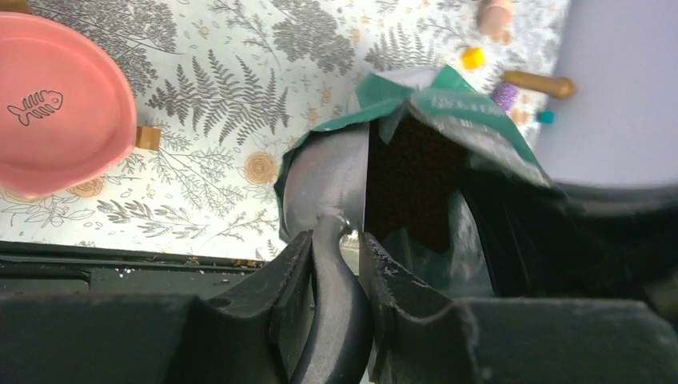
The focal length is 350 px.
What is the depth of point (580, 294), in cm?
13.2
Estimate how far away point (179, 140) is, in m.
0.365
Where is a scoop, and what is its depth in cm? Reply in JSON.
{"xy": [323, 200], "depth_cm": 15.4}
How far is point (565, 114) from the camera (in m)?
0.785
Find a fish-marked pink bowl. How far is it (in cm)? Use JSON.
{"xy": [66, 99], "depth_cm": 28.6}
